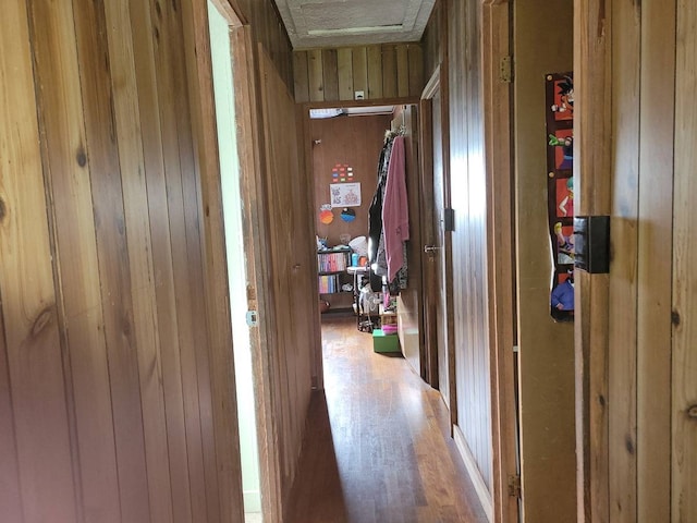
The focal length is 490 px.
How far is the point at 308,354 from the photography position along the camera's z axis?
3477 mm

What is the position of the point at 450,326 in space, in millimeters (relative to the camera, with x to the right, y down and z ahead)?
(599, 381, 2900)

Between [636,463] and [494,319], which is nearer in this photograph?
[636,463]

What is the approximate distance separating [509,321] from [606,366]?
35.1 inches

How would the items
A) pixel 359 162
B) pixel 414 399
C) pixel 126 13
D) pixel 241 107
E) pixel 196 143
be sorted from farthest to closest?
pixel 359 162 > pixel 414 399 > pixel 241 107 > pixel 196 143 > pixel 126 13

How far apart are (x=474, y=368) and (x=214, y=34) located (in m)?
1.86

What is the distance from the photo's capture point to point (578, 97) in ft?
3.30

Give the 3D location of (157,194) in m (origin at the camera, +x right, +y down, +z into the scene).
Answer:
(-0.37, -0.13, 0.96)

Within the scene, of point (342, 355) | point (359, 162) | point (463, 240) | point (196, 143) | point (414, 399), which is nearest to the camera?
point (196, 143)

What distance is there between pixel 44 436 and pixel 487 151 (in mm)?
1665

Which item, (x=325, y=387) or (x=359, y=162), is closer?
(x=325, y=387)

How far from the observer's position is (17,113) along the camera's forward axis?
0.57 m

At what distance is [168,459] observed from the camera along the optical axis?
0.95m

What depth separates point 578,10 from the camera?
39.3 inches

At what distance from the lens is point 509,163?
180 cm

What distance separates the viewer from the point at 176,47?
113 centimetres

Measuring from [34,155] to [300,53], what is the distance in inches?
124

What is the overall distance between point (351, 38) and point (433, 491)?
2.81m

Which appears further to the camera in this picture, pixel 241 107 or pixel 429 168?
pixel 429 168

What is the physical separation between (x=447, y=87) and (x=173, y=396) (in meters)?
2.26

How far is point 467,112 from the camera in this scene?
87.5 inches

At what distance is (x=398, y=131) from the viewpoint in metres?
4.12

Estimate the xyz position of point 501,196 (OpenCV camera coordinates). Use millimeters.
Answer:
(566, -240, 1824)
